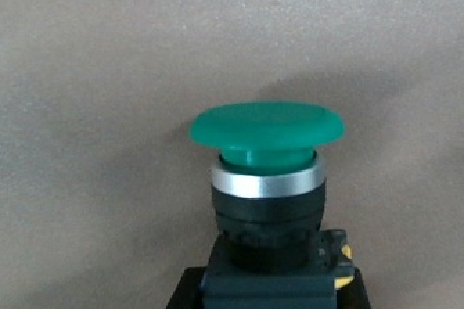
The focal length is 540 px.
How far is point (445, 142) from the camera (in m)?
0.16
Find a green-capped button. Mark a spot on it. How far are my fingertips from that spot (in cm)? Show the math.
Where the fingertips would meet: at (272, 295), depth ≈ 16.4 cm
Green-capped button: at (263, 136), depth ≈ 12.1 cm
Forward = object depth - fingertip depth = 12.1 - 16.4 = -4.3 cm
Right of the fingertips ≈ 0.1 cm
Down from the fingertips ≈ -5.2 cm
Total distance = √(forward² + right² + down²) = √((-4.3)² + 0.1² + (-5.2)²) = 6.7 cm
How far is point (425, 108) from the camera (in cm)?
16.0
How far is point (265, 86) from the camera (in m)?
0.16
